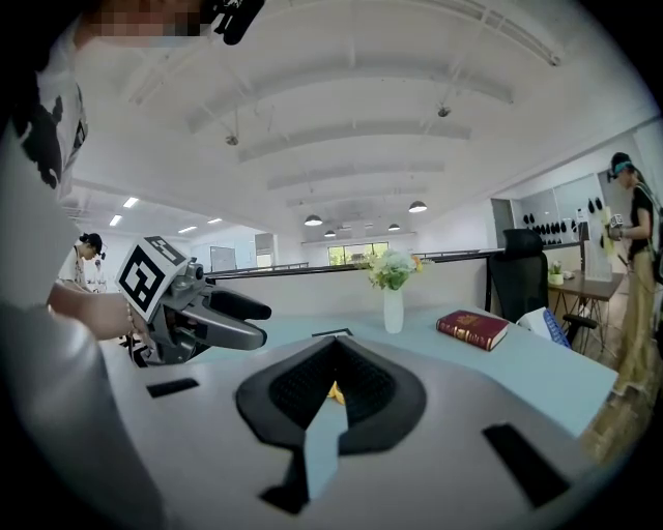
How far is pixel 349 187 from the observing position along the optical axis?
486.8 centimetres

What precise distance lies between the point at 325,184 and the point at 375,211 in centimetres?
278.5

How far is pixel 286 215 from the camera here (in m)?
5.840

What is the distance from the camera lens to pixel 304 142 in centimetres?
290.9

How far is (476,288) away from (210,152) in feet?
14.973

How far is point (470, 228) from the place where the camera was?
3357mm

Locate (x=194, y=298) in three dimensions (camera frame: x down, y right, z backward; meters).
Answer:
(0.044, -0.168, -0.145)

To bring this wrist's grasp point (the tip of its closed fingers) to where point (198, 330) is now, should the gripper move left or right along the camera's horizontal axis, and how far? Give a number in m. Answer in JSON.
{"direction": "left", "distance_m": 0.135}

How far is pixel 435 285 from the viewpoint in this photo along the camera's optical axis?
2.580 feet

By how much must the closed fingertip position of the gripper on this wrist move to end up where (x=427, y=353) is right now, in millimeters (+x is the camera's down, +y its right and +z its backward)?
(228, 284, -289)

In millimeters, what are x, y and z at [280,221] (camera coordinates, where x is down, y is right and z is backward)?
(-1476, -2048, -5449)

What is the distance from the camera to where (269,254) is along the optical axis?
535.7 cm

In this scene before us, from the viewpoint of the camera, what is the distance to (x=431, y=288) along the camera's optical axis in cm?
79.0

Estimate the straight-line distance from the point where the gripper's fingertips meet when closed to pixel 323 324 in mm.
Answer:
657

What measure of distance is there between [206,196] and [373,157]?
4047 mm

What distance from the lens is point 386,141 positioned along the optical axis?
9.818 feet

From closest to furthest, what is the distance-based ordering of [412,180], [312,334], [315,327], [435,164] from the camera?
[312,334]
[315,327]
[435,164]
[412,180]

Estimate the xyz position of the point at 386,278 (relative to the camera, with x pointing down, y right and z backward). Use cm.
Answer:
(5.9, 16.8, -50.3)

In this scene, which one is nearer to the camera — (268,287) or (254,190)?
(268,287)

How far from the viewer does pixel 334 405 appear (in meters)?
0.263

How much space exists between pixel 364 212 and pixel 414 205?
112.76 inches

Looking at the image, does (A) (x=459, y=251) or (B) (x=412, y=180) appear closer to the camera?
(A) (x=459, y=251)

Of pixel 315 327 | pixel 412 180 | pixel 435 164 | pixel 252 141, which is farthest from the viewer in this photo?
pixel 412 180

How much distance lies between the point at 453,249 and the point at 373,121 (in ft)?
13.350

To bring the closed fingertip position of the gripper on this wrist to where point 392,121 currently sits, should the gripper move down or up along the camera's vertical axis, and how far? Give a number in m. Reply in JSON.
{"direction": "up", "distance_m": 2.968}

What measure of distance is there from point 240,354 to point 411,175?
5399 mm
